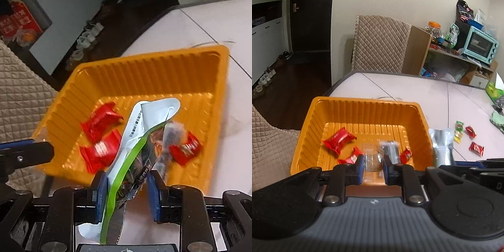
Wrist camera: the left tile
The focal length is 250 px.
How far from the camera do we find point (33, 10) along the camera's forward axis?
6.491ft

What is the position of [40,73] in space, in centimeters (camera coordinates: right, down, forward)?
(-77.3, -46.9, 210.5)

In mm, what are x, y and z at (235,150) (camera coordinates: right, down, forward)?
(134, 31, 282)

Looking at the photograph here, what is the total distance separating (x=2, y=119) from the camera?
33.20 inches

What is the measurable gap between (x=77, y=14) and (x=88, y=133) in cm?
236.6

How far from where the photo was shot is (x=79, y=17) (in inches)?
95.43

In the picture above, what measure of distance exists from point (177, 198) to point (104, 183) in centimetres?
3.6

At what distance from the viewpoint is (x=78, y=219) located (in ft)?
0.298

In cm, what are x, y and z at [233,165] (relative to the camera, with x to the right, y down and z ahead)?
(12.7, 4.8, 27.2)

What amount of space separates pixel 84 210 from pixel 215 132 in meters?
0.178

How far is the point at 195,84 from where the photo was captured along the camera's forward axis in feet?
1.152

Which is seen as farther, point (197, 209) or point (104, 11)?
point (104, 11)

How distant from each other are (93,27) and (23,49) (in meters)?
0.779

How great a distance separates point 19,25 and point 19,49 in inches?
9.94

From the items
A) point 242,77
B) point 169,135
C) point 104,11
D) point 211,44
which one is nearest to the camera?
point 169,135

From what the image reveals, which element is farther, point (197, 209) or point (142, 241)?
point (142, 241)

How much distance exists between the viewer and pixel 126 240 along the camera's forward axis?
0.276 metres

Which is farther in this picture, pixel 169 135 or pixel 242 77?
pixel 242 77

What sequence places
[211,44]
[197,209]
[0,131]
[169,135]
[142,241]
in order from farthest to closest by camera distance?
[0,131] → [211,44] → [169,135] → [142,241] → [197,209]

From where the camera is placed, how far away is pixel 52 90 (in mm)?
955

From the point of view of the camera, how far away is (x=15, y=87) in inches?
34.03

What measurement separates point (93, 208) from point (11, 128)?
882mm

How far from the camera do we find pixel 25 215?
0.256ft
